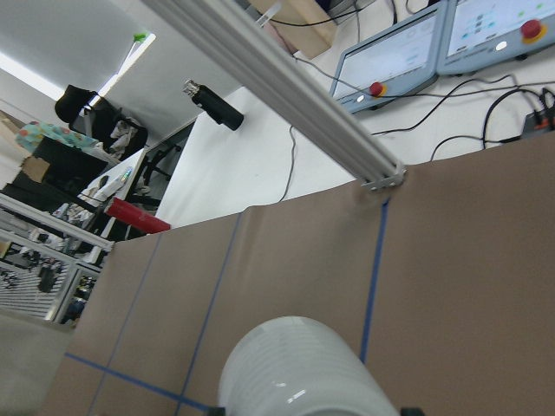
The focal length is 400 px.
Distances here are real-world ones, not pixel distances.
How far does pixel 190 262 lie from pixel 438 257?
64.5 centimetres

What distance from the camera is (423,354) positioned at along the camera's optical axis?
46.4 cm

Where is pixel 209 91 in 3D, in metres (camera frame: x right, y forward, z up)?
(-0.237, 1.374, 0.395)

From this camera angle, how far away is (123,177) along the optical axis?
2.27 meters

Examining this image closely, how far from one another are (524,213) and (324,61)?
2.841 feet

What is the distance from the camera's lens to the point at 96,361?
3.663 feet

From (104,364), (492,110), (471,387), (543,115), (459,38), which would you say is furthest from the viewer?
(104,364)

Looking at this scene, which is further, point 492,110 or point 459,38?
point 459,38

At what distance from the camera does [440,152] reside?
0.72 m

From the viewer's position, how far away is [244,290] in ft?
2.54

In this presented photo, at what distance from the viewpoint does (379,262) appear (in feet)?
1.87

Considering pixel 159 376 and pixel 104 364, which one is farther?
pixel 104 364

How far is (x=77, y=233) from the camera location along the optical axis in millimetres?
1408

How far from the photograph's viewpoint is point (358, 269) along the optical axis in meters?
0.59

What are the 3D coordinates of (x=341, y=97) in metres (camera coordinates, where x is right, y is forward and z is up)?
(0.154, 0.984, 0.268)

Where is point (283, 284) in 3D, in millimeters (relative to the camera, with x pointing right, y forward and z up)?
(8, 699, -136)

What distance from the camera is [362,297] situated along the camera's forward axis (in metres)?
0.56

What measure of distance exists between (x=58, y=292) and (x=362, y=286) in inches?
69.89

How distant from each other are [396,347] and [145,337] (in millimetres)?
690

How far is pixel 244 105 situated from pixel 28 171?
4.336 feet

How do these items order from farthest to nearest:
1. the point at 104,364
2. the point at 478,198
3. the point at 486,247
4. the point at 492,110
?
the point at 104,364 → the point at 492,110 → the point at 478,198 → the point at 486,247

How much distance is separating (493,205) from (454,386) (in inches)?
8.43

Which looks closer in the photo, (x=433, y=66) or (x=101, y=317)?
(x=433, y=66)
